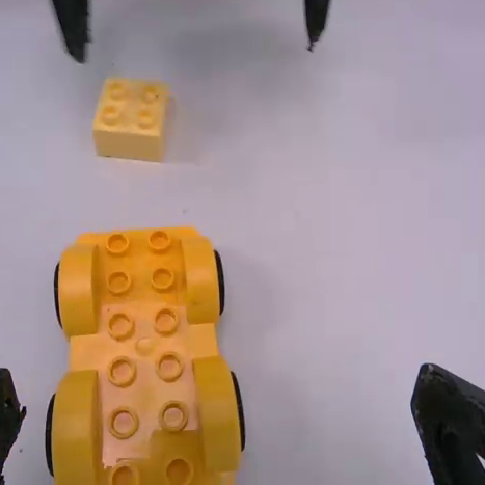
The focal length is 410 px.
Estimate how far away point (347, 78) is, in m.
0.254
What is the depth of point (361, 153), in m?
0.224
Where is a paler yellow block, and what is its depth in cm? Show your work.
Location: (130, 120)
Endpoints: (126, 158), (135, 80)
Apparent size = sqrt((135 - 126)^2 + (158 - 80)^2) = 79 px
Real size ≈ 4.0 cm
Distance = focal length * real size / apparent size = 410 * 4.0 / 79 = 20.8 cm
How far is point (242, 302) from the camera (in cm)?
17.6
